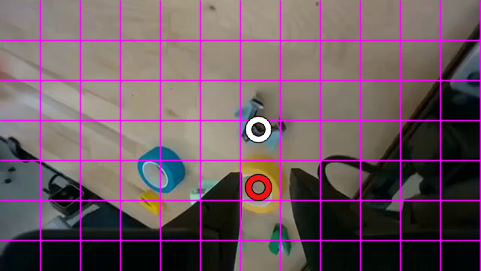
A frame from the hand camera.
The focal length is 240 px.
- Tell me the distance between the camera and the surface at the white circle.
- Roughly 9.4 inches.
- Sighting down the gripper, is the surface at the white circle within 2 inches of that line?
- Yep.
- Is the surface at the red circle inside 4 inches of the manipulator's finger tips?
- Nope.
